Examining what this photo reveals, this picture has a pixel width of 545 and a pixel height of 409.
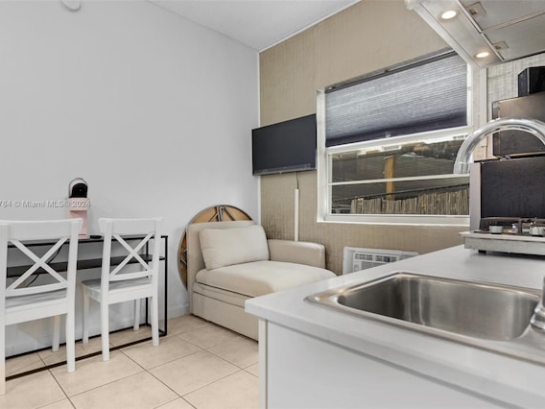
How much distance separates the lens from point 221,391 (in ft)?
6.55

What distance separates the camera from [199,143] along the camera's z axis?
3.57m

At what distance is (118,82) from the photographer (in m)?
3.03

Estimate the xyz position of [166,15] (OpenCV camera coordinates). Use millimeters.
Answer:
(-1018, -1813, 3340)

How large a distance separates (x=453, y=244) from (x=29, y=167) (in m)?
3.19

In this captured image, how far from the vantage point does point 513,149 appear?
162 centimetres

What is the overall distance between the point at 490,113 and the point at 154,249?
2.61 m

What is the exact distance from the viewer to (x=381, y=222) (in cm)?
309

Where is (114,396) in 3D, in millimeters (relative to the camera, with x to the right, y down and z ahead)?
(-880, 1068, 1940)

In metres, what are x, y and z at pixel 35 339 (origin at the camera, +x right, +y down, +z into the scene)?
(-1.76, 1.00, 2.57)

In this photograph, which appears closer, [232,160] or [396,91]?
[396,91]

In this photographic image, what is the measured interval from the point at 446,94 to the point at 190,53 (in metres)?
2.43

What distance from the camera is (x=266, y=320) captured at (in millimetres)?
815

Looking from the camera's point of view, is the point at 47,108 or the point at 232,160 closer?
the point at 47,108

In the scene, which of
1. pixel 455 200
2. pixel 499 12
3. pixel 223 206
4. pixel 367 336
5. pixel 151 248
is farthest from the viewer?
pixel 223 206

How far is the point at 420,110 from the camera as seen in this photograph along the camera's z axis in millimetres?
2837

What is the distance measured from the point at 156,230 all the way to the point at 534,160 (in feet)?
7.78

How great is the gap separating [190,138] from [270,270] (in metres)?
1.57

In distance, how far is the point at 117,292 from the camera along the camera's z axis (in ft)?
8.10

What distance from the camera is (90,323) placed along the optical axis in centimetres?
285

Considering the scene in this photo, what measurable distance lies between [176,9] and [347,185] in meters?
2.37

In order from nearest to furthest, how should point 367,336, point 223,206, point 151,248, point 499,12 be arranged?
point 367,336, point 499,12, point 151,248, point 223,206

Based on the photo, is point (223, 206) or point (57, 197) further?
point (223, 206)
